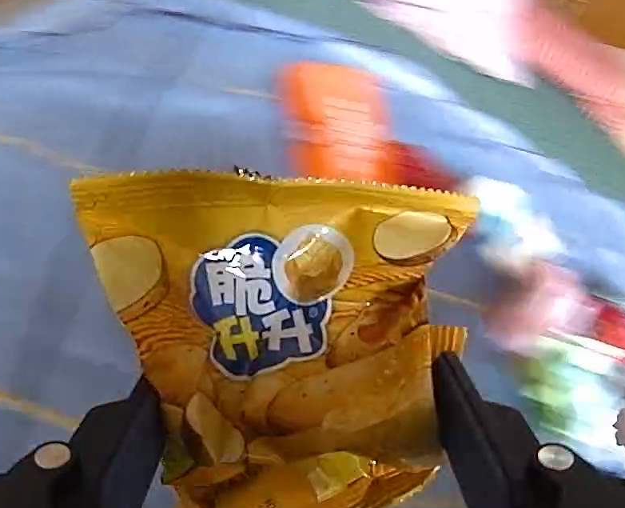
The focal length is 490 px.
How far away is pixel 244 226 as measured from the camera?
0.300 ft

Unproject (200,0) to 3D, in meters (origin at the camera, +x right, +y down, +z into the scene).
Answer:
(-0.125, -0.283, 0.487)

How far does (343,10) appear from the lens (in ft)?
2.244

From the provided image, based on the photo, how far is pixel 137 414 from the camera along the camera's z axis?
85mm

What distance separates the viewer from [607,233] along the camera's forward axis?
614 millimetres

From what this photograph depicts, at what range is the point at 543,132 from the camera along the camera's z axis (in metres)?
0.752

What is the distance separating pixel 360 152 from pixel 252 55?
182 mm

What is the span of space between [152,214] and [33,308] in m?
0.178

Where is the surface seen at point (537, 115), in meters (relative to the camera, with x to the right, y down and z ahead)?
(0.408, -0.247, 0.797)

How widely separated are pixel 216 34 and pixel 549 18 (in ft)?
2.848

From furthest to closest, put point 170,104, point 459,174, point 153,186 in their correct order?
point 459,174 > point 170,104 > point 153,186

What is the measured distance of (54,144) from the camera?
28.9cm

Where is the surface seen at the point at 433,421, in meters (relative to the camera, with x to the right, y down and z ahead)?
(0.026, 0.036, 0.099)

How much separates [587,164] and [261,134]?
2.164 ft

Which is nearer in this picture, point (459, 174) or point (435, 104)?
point (459, 174)

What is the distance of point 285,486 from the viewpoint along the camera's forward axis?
0.093 metres

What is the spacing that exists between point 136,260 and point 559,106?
105.6cm

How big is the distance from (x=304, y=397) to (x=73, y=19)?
17.03 inches

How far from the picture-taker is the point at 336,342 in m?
0.099

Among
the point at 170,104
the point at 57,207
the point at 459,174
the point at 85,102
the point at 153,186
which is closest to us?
the point at 153,186

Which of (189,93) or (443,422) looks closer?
(443,422)

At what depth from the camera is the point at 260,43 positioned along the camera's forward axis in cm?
49.2

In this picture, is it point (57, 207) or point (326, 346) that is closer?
point (326, 346)
